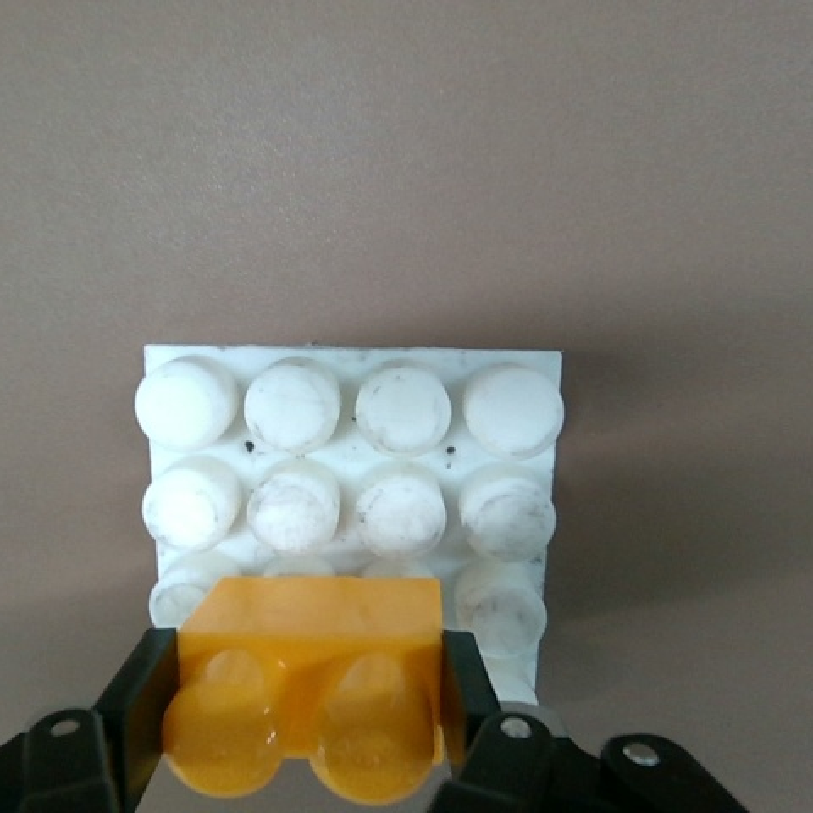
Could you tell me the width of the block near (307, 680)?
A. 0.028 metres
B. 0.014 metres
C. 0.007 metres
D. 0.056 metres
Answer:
D. 0.056 metres
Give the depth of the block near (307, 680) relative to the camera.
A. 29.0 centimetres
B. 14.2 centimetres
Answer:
B. 14.2 centimetres
